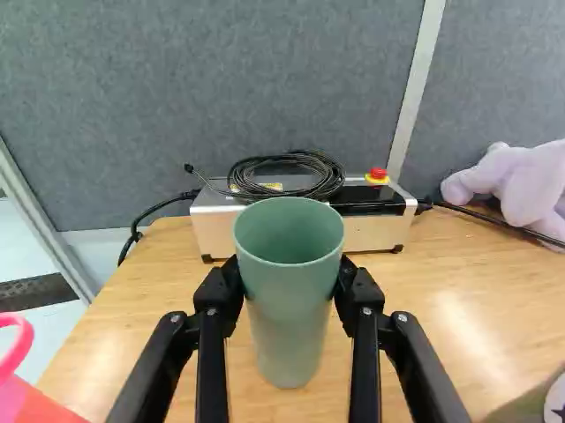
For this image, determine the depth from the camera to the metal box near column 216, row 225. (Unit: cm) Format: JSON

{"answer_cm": 31}

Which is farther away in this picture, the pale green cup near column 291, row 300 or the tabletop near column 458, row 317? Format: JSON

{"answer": "tabletop"}

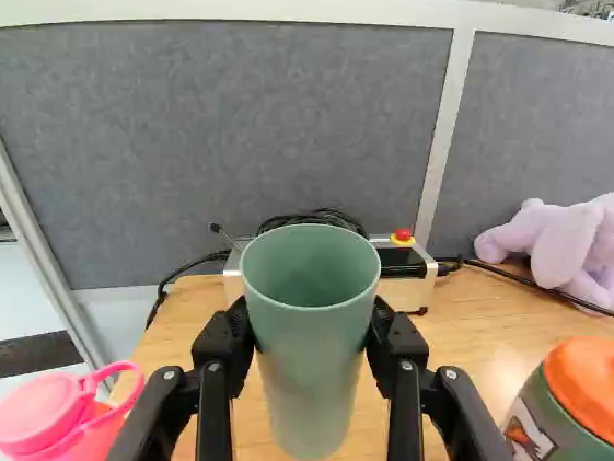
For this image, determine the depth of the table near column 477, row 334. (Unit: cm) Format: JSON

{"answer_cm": 40}

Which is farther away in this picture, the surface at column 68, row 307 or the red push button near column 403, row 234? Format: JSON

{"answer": "surface at column 68, row 307"}

